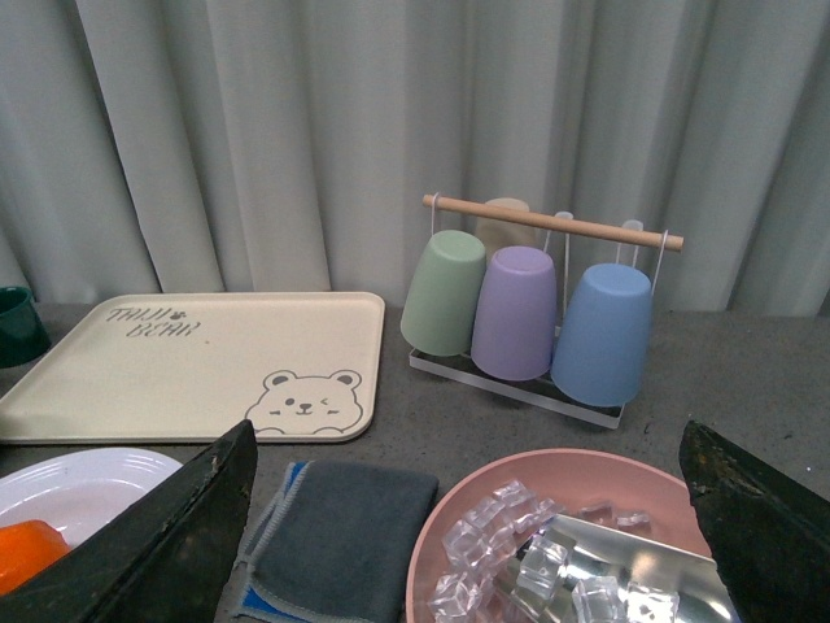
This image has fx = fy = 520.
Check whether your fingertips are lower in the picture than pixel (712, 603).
No
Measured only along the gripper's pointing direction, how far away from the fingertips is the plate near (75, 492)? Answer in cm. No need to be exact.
21 centimetres
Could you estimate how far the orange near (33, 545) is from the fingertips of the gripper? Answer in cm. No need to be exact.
38 centimetres
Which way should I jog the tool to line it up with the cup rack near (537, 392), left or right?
Right
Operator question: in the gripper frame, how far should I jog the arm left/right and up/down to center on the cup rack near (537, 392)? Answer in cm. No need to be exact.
Right: 11 centimetres, down: 25 centimetres
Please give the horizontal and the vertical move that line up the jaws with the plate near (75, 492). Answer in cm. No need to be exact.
Left: 29 centimetres, down: 26 centimetres
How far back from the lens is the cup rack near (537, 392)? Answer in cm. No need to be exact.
52 centimetres
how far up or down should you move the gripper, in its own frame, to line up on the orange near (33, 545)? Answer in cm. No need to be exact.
Down: 23 centimetres
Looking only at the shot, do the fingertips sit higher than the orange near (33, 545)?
Yes
